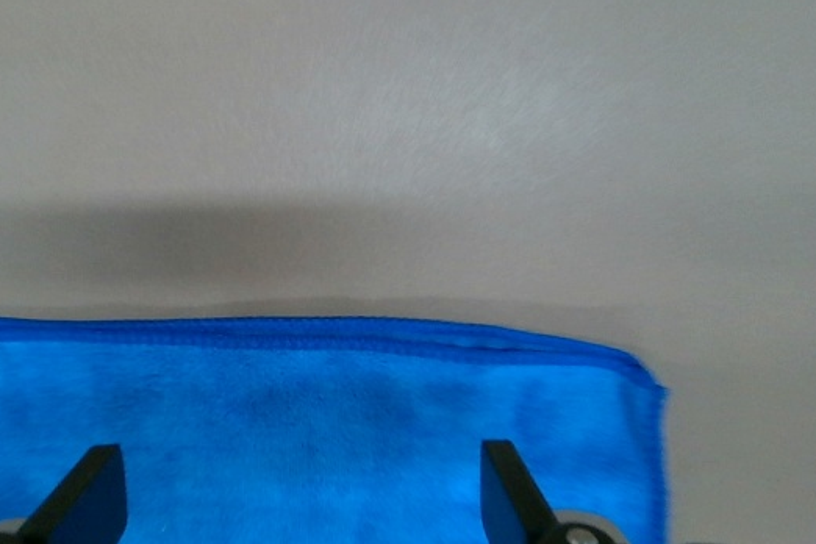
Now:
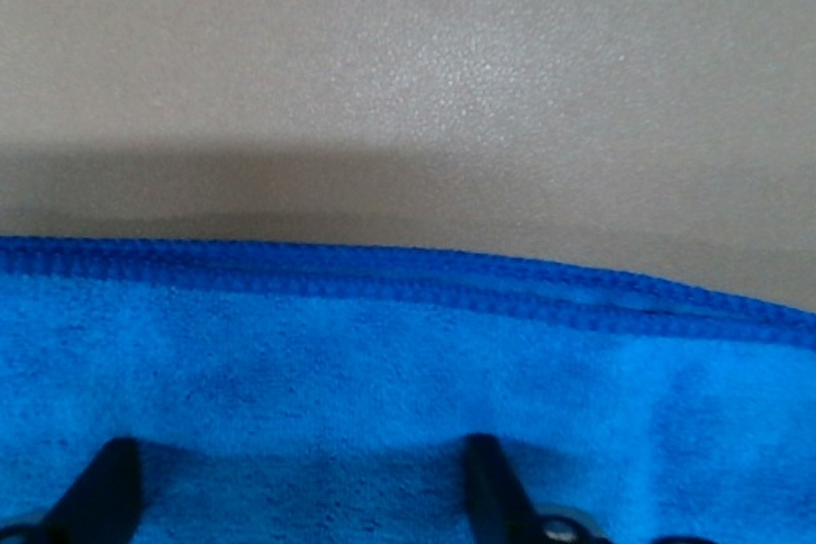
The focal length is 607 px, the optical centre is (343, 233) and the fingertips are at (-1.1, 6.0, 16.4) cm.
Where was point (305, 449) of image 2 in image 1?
[299, 445]
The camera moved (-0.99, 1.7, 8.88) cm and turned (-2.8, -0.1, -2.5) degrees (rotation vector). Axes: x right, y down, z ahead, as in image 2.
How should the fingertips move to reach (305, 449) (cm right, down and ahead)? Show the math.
Match in image 1: (299, 445)
Lens distortion: small
With the camera's turn undone = (299, 445) rotated by (2.8, 0.1, 2.5) degrees = (292, 410)
Shift in y = 410 - 449 = -39 px
Pixels from centre = 410 - 233 = 177 px
Depth = (focal length · move down - pixels from centre · move ahead) / shift = (607 · 1.7 - 177 · 8.88) / (-39) = (1031.9 - 1571.76) / (-39) = -539.86 / (-39) = 13.8 cm
Right of the camera = (x - centre x) · depth / focal length = (305 - 343) · 13.8 / 607 = -0.9 cm
Down from the camera = (y - centre y) · depth / focal length = (449 - 233) · 13.8 / 607 = 4.9 cm
Offset = (right, down, depth) - fingertips = (-0.9, 4.9, 13.8) - (-1.1, 6.0, 16.4) = (0.2, -1.1, -2.6) cm
Between the fingers? maybe
